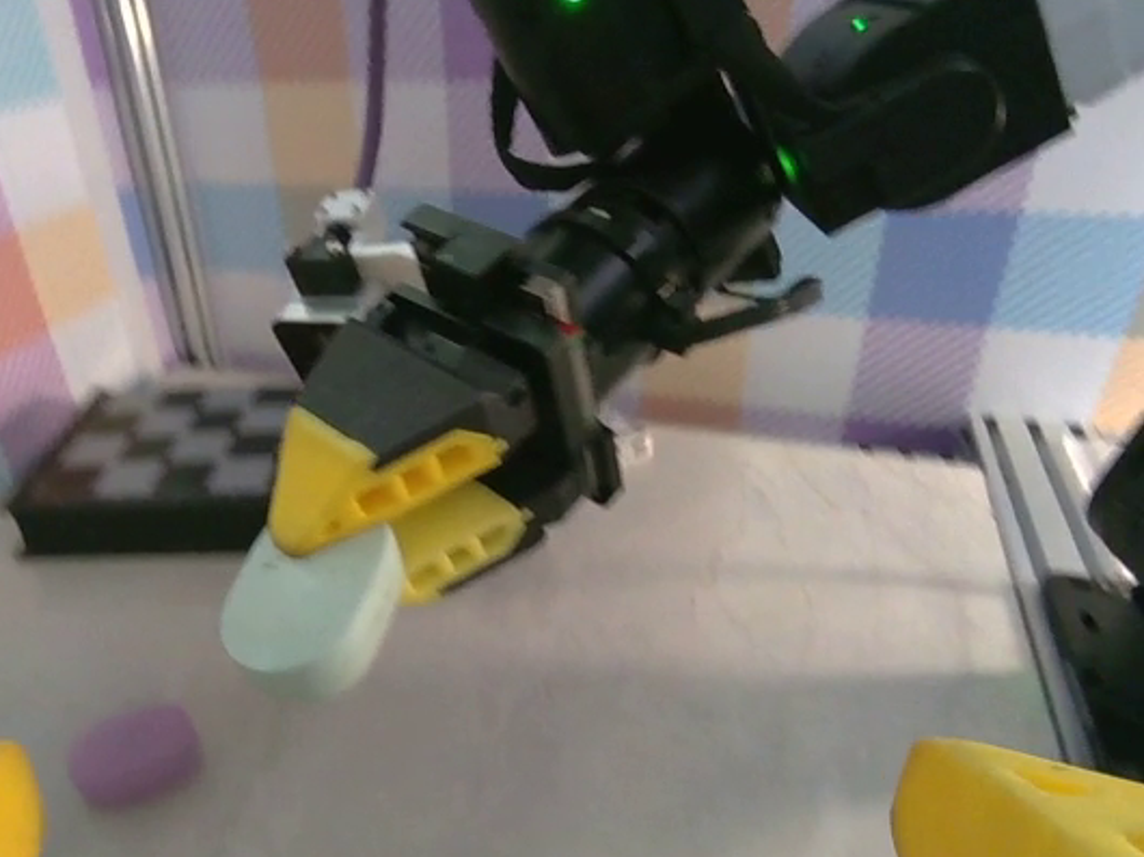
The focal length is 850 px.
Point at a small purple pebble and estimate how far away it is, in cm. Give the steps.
Location: (137, 756)
Opposite edges: (113, 714), (159, 800)
Apparent size = sqrt((159 - 113)^2 + (800 - 714)^2) = 98 px
True size ≈ 4.9 cm
Distance from the camera = focal length * true size / apparent size = 850 * 4.9 / 98 = 42.5 cm
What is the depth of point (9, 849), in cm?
9.2
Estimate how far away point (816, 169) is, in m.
0.249
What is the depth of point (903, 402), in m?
0.698
